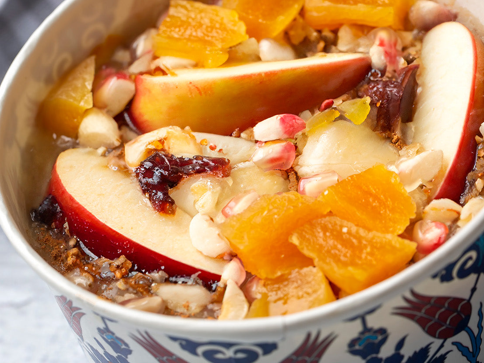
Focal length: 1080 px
Guess how far the pomegranate seed near [278, 128] is from the lens.
A: 11.4 cm
B: 45.3 cm
C: 22.8 cm
D: 90.2 cm
C
Estimate the camera's range to the orange fruit chunk near [353, 253].
A: 33.5 cm
B: 19.6 cm
C: 11.5 cm
D: 57.3 cm
B
distance from camera to the chopped nut near [183, 297]?
A: 10.3 cm
B: 21.3 cm
B
Depth to the surface at [402, 133], please.
A: 10.4 cm
B: 22.9 cm
C: 4.7 cm
D: 50.2 cm
B
For this image, determine the depth of the apple wedge with red peel near [243, 93].
A: 7.1 cm
B: 3.9 cm
C: 13.0 cm
D: 23.6 cm
D
Tell me the distance from the camera to the dried date piece near [172, 175].
A: 22.5 cm
B: 12.8 cm
A
What's the distance between the surface at [244, 106] and the pomegranate seed near [278, 128]?
1.3 cm
Less than 40 cm between the lens and the surface at [450, 5]?
A: Yes
B: No
A
